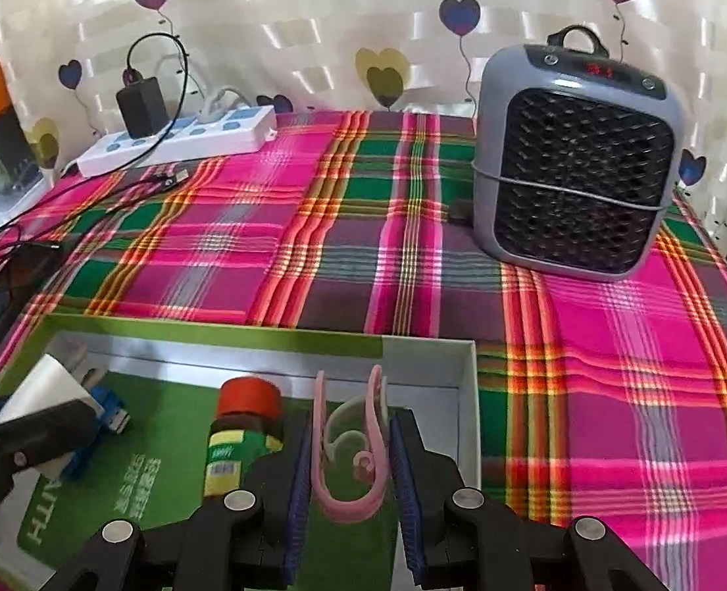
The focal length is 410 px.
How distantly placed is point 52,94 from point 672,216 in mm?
730

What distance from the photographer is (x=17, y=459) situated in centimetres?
8.6

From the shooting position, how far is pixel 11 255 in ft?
0.924

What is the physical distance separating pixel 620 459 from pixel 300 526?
0.499ft

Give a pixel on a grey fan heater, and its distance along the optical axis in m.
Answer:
[575,162], 0.176 m

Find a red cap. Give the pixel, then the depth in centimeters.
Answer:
(250,395), 15.2 centimeters

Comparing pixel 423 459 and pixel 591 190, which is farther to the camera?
pixel 591 190

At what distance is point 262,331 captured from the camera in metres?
0.170

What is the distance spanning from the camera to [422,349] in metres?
0.164

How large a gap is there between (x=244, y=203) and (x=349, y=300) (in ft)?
0.462

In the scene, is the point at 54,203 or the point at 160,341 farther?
the point at 54,203

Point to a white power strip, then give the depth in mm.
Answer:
[180,139], 375 mm

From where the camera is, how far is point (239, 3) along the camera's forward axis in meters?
0.344

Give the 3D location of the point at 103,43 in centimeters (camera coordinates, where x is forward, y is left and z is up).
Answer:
(38.1, 34.1, 34.6)

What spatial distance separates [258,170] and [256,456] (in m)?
0.281

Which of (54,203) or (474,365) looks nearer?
(474,365)

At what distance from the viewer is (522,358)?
19.2 centimetres

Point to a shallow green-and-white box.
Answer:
(466, 399)

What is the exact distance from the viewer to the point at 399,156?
35.1 cm

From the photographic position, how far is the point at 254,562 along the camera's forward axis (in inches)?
2.45

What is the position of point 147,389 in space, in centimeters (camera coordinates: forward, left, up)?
(18.7, 11.4, -4.8)

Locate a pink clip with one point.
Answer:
(352, 511)
